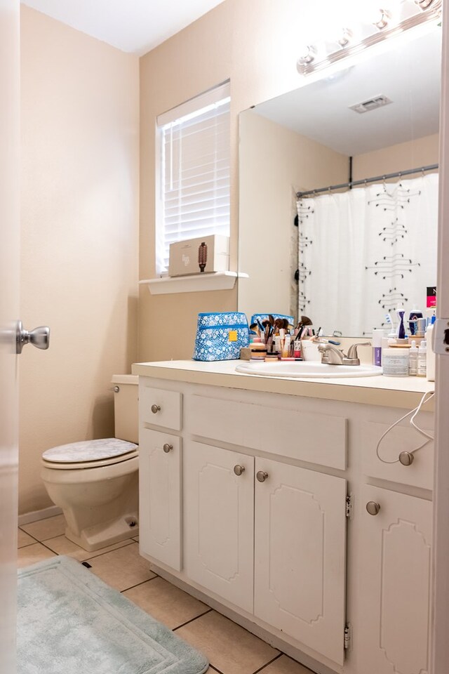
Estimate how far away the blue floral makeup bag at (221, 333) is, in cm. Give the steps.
Edges: (195, 337), (249, 337)
Actual size ≈ 22.5 cm
Size in pixels = 249 - 195 = 54 px
Focal length ≈ 490 px
Depth = focal length · actual size / size in pixels = 490 · 22.5 / 54 = 204.2 cm
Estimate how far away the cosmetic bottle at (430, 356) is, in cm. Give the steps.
Edges: (429, 325), (431, 381)
Actual size ≈ 15.3 cm
Size in pixels = √((431 - 429)² + (381 - 325)²) = 56 px
Depth = focal length · actual size / size in pixels = 490 · 15.3 / 56 = 133.9 cm
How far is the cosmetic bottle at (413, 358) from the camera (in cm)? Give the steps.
Edges: (413, 339), (413, 376)
Actual size ≈ 10.8 cm
Size in pixels = 376 - 339 = 37 px
Depth = focal length · actual size / size in pixels = 490 · 10.8 / 37 = 143.0 cm
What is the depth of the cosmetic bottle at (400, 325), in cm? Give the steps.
Edges: (400, 308), (401, 339)
Actual size ≈ 10.3 cm
Size in pixels = √((401 - 400)² + (339 - 308)²) = 31 px
Depth = focal length · actual size / size in pixels = 490 · 10.3 / 31 = 162.8 cm
